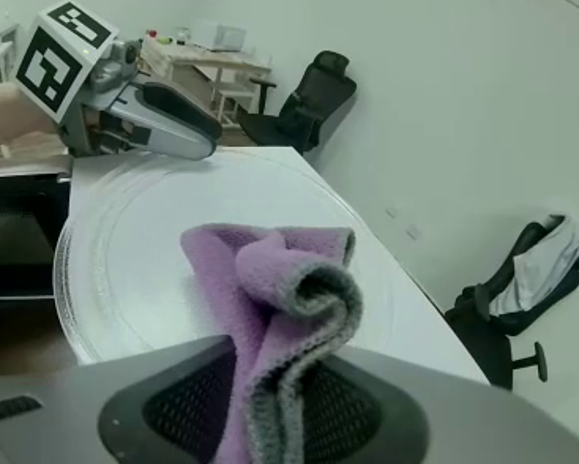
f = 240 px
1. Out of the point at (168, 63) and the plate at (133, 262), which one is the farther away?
Farther: the point at (168, 63)
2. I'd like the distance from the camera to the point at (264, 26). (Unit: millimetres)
2171 millimetres or so.
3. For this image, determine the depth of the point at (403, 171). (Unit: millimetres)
I'd say 1635 millimetres.
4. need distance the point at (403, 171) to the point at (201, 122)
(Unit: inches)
It's about 67.3 inches.
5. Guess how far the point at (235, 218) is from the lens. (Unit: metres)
Around 0.195 metres.
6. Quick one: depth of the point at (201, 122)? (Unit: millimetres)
It's roughly 235 millimetres from the lens.
